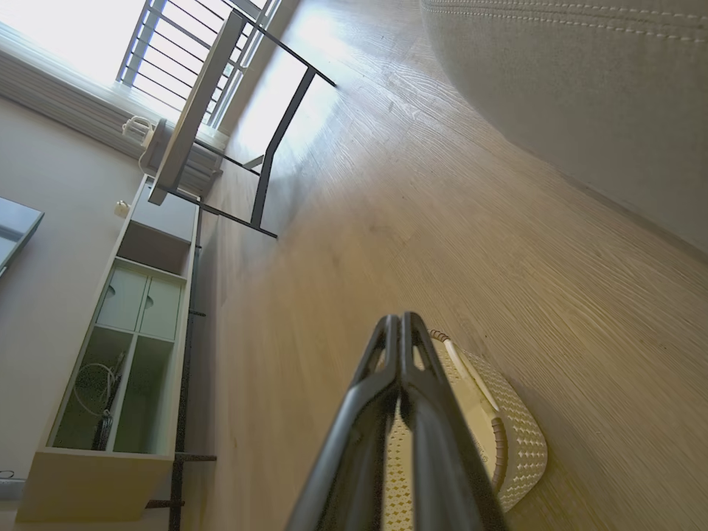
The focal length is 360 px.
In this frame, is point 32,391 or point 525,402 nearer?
point 525,402

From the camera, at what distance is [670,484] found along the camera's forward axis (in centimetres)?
32.2

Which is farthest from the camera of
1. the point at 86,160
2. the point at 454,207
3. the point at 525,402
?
the point at 86,160

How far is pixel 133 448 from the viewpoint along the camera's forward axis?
1.466 m

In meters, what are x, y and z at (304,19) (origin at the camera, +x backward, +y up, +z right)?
(-2.632, 1.760, -0.352)

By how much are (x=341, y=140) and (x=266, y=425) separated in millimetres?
977

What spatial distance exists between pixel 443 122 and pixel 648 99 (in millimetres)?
737

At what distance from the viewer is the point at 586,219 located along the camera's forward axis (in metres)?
0.485

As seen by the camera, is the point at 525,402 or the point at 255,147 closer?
the point at 525,402

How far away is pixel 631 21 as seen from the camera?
0.153 meters

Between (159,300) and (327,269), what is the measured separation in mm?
1014

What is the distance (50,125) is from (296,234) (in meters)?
2.688

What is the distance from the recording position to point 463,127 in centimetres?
78.8

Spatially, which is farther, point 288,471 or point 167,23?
point 167,23

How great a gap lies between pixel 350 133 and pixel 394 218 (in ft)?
1.774

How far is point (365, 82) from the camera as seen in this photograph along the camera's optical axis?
1347 mm

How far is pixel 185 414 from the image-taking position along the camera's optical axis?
1801 millimetres

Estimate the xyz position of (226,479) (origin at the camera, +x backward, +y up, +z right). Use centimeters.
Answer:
(-122.9, -69.2, -40.8)

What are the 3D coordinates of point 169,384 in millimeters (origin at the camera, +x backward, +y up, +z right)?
(-1489, -459, -705)

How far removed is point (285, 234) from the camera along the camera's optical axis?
1.495m

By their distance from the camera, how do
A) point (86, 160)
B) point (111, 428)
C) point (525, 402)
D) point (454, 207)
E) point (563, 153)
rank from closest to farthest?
point (563, 153) < point (525, 402) < point (454, 207) < point (111, 428) < point (86, 160)

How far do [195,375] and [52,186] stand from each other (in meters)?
1.605

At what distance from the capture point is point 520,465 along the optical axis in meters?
0.354
